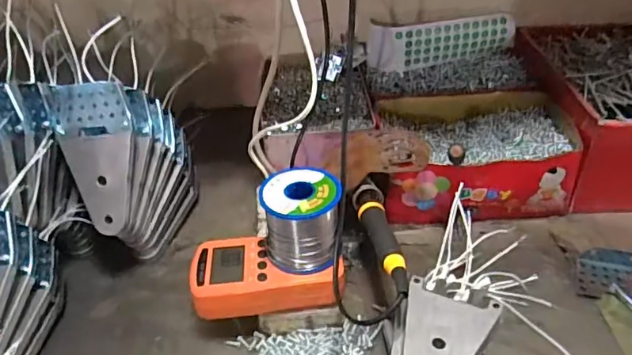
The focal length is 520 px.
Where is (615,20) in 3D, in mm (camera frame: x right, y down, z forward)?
(420, -220, 731)

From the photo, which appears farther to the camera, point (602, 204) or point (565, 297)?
point (602, 204)

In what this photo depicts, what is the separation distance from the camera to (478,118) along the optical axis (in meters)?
0.650

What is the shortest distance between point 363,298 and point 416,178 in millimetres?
134

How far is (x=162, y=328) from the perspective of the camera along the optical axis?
47.6cm

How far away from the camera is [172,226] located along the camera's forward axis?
1.868ft

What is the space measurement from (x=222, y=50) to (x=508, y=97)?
0.390 m

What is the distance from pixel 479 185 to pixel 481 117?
0.139 metres

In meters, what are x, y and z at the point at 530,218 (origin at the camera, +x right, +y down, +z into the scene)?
(0.236, 0.045, 0.576)

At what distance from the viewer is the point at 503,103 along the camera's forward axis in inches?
25.14

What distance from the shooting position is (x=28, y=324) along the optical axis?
44.0 cm

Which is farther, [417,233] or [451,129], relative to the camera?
[451,129]

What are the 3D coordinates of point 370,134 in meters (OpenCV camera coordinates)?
(0.058, -0.046, 0.561)

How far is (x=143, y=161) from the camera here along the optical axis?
49.8 cm

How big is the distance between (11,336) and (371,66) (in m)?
0.519

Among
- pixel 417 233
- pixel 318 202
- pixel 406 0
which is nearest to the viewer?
pixel 318 202

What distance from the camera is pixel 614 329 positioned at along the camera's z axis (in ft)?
1.494

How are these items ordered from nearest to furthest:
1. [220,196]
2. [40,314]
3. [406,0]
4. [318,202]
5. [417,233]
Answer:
1. [318,202]
2. [40,314]
3. [417,233]
4. [220,196]
5. [406,0]

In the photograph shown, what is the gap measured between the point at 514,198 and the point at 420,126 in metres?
0.153

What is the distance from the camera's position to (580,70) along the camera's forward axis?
616 mm

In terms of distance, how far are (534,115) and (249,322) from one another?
41.5cm

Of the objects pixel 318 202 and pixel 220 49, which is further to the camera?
pixel 220 49

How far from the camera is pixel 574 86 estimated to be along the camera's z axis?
23.05 inches
